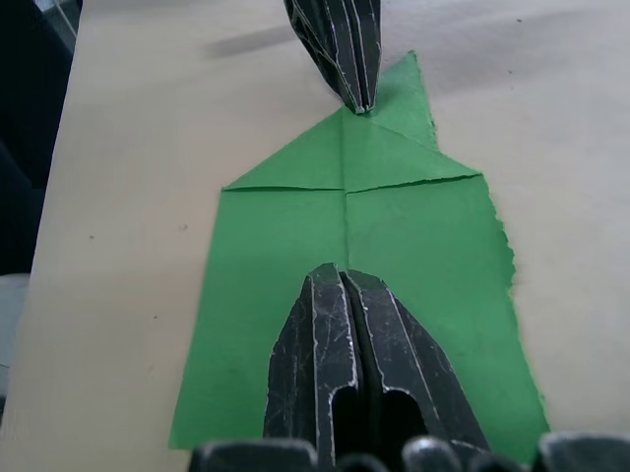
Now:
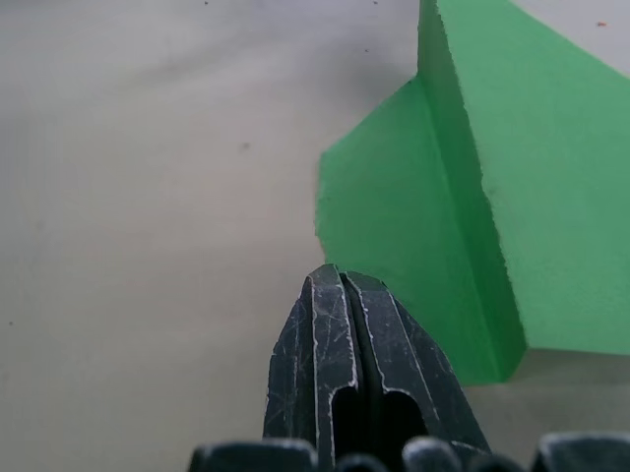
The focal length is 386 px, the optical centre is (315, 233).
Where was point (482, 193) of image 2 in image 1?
moved
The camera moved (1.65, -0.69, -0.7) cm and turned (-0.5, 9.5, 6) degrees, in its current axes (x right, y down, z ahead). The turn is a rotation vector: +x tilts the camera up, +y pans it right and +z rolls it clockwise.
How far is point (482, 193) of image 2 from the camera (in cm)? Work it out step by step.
Same point in image 1: it moved, so can't triangulate
Depth by eye ≈ 9.4 cm
